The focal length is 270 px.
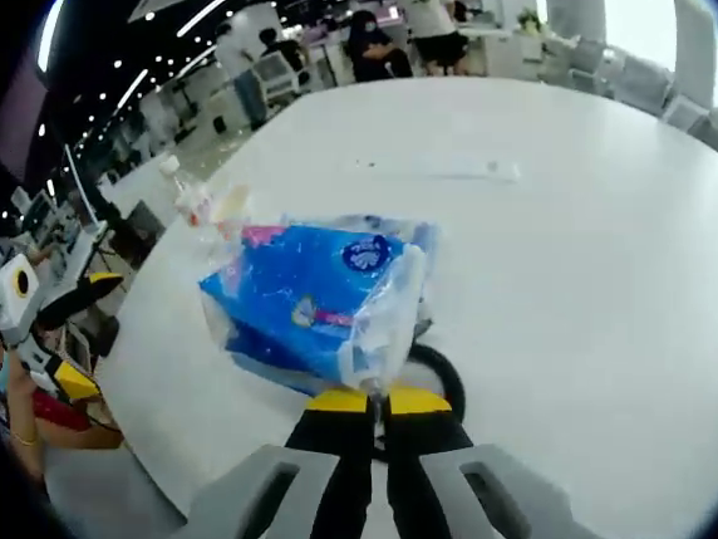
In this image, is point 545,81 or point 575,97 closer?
point 575,97

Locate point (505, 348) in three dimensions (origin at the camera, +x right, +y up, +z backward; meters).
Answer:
(0.128, -0.070, -0.202)

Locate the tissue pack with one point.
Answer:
(306,300)

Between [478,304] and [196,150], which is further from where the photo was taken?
[196,150]

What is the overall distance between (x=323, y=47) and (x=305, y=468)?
3.832m

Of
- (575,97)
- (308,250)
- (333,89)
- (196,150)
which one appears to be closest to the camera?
(308,250)

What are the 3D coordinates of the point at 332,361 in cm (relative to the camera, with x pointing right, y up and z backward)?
(-1.0, -3.4, -9.5)

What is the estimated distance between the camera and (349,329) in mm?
97

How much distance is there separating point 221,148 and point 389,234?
4.050 m

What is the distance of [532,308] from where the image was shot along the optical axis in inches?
8.37

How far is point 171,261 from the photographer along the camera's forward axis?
44.7cm

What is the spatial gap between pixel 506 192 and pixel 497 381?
0.245 meters

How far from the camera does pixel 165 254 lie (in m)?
0.474

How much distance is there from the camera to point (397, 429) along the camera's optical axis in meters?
0.075

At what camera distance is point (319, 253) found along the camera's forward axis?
13.1 cm

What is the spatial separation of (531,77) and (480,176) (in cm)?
276.1

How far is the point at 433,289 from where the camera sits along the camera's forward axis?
0.845 ft

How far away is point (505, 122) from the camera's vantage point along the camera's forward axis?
421 mm
